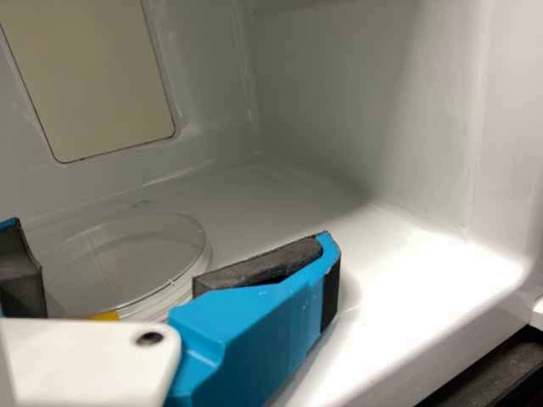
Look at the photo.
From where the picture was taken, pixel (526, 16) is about 13 centimetres away.
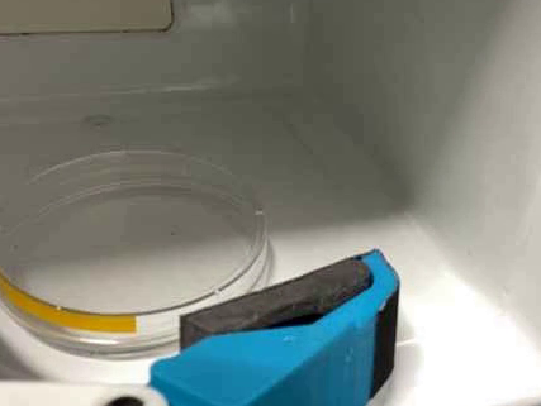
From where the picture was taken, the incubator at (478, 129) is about 20 centimetres away.
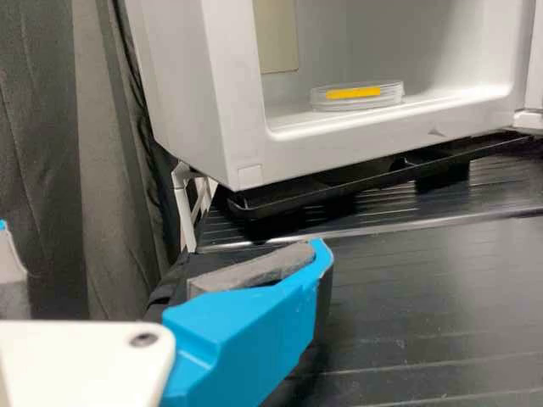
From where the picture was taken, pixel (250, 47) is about 25 centimetres away.
